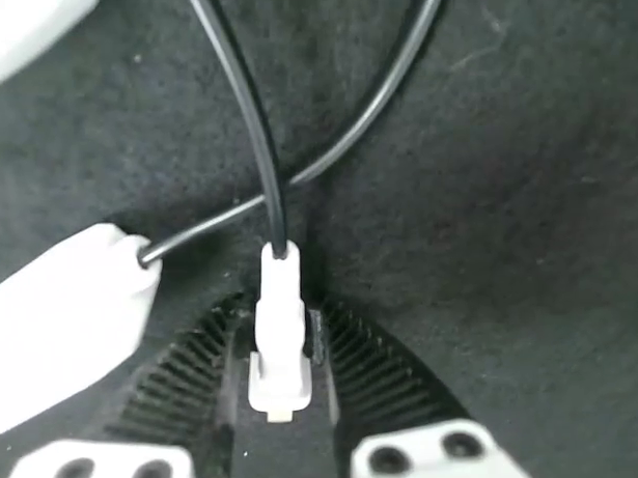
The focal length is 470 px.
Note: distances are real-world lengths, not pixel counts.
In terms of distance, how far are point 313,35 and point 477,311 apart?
7.5 centimetres

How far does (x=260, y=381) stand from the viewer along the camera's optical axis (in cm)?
10.8

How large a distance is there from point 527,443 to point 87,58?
0.154 m

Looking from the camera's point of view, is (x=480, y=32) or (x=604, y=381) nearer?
(x=480, y=32)

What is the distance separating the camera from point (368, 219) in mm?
103

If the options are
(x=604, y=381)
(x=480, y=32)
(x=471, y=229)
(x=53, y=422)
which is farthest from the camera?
(x=53, y=422)

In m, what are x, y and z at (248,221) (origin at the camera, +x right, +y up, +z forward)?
(-0.016, 0.004, 0.105)

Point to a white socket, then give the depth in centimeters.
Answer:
(62,325), 9.4 centimeters

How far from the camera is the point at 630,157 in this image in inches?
3.65

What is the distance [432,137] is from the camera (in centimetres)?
9.2

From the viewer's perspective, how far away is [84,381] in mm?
99

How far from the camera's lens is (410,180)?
0.321 feet

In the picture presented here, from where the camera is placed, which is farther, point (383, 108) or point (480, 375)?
point (480, 375)

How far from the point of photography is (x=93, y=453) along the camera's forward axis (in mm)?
76

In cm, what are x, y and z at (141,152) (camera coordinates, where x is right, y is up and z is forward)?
(-3.6, 1.8, 9.7)

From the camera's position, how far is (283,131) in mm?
92

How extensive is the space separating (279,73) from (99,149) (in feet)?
0.135

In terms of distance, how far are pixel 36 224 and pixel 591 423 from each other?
15.8cm
